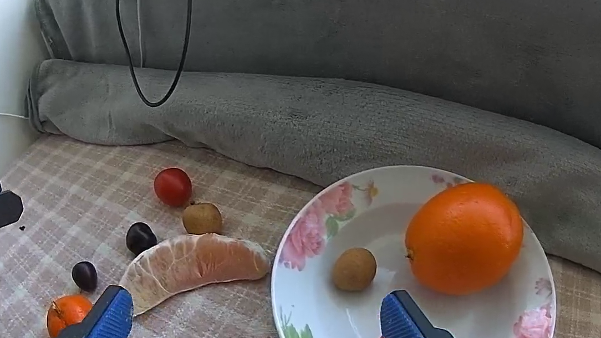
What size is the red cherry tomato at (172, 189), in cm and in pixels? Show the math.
Physical span ≈ 3.2 cm
Edges: (172, 167), (172, 206)
Apparent span = 206 − 167 = 39 px
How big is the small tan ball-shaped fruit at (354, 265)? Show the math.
Physical span ≈ 2.6 cm
Edges: (354, 247), (354, 291)
Apparent span = 291 − 247 = 44 px
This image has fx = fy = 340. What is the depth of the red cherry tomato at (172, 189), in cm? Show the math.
Distance = focal length × physical span / apparent span = 340 × 3.2 / 39 = 27.9 cm
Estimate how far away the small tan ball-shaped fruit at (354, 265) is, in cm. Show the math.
Distance = focal length × physical span / apparent span = 340 × 2.6 / 44 = 20.1 cm
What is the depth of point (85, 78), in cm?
36.5
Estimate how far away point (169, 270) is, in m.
0.222
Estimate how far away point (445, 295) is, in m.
0.185
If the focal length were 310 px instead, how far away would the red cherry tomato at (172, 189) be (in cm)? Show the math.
Distance = focal length × physical span / apparent span = 310 × 3.2 / 39 = 25.4 cm
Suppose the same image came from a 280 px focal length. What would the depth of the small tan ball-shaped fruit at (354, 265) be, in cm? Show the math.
Distance = focal length × physical span / apparent span = 280 × 2.6 / 44 = 16.5 cm
